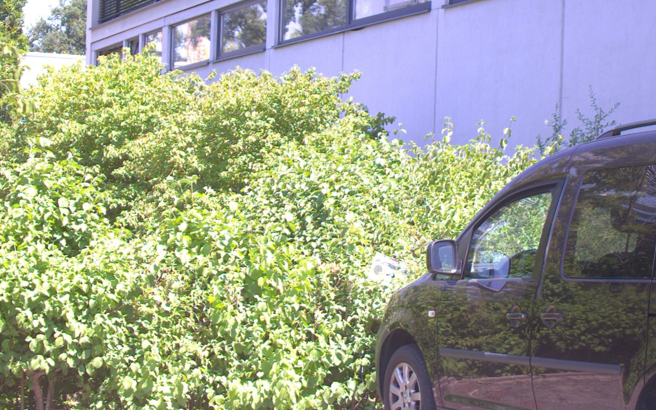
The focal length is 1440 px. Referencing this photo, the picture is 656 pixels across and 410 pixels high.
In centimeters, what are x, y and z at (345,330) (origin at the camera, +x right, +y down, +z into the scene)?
(12, 83, 965)

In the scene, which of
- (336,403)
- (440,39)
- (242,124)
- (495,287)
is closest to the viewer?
(495,287)

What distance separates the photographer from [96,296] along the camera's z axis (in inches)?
342

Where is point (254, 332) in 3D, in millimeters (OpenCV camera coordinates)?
(-485, 828, 9389)

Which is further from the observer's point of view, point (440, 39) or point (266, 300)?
point (440, 39)

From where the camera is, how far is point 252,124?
16.5m

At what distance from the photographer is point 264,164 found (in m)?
16.5

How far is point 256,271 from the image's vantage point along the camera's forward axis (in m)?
9.59

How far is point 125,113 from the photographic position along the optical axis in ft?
71.0

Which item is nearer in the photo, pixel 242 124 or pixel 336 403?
pixel 336 403

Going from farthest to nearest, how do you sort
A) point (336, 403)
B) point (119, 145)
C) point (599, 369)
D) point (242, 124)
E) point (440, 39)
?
point (119, 145) → point (440, 39) → point (242, 124) → point (336, 403) → point (599, 369)

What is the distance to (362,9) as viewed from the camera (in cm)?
2091

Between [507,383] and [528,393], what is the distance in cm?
23

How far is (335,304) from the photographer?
9.79m

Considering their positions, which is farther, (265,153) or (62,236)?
(265,153)

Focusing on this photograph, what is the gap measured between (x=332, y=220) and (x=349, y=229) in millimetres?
252

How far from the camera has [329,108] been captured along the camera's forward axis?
17121 millimetres

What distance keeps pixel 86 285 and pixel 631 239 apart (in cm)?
350

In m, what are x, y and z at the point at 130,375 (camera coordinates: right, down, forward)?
(-1.22, 1.05, 8.87)

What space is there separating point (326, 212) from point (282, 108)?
4098 millimetres

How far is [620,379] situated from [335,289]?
3.43 meters

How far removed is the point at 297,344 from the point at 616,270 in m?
2.84

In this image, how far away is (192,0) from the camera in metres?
27.9
